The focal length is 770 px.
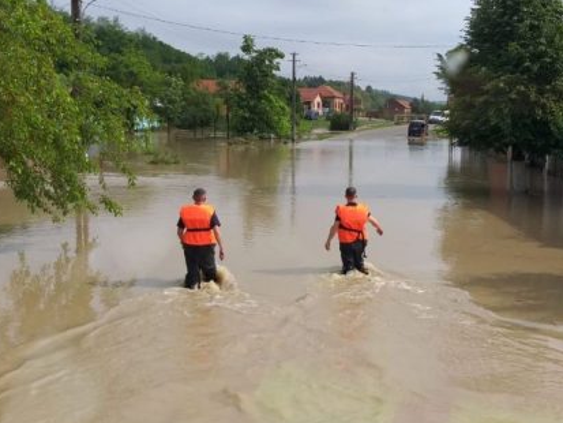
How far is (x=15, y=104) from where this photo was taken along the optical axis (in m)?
9.84

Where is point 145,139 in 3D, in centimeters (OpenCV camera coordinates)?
(-265, -140, 1521)

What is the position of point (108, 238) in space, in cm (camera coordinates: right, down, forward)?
(-353, 54, 1600)

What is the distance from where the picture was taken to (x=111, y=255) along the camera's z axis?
14.2 metres

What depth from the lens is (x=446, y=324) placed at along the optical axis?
9.49 metres

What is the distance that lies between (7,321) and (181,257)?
4.33 meters

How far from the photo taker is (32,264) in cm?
1351

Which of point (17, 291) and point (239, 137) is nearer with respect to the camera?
point (17, 291)

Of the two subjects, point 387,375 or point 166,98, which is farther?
point 166,98

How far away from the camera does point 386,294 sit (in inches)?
434

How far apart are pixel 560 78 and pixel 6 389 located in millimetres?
17091

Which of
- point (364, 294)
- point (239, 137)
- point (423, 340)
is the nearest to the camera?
point (423, 340)

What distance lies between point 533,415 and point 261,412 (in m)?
2.38

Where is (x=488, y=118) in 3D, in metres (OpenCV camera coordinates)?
(5.70, -2.57, 20.78)

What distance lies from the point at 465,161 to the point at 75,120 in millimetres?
31680

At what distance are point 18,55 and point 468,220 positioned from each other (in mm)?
11827

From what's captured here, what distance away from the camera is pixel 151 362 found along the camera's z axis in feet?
27.0

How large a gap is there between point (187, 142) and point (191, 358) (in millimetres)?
50565

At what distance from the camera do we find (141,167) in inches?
1330

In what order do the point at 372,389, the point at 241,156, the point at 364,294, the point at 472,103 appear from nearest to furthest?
the point at 372,389
the point at 364,294
the point at 472,103
the point at 241,156

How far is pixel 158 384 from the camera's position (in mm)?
7562

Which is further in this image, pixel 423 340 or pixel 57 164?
pixel 57 164

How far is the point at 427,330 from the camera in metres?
9.23
